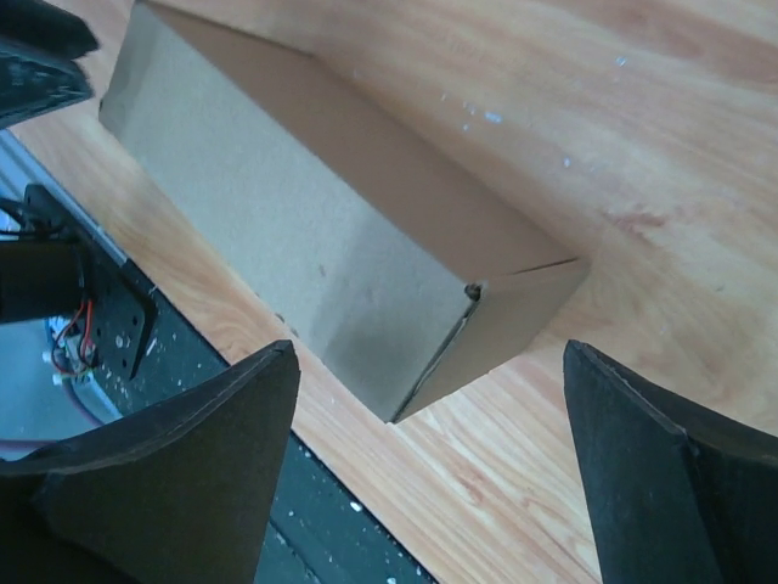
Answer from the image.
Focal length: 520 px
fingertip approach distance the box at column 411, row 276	1.1 cm
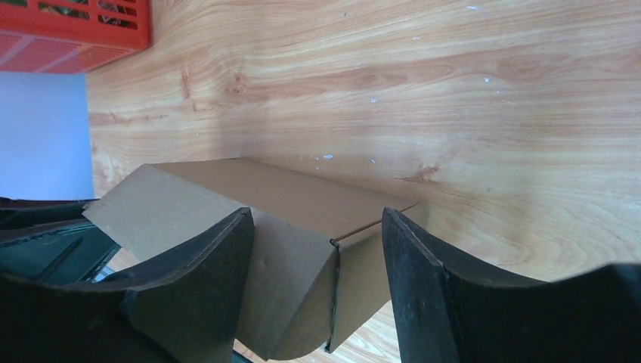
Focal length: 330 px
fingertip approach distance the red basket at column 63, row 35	23.0 cm
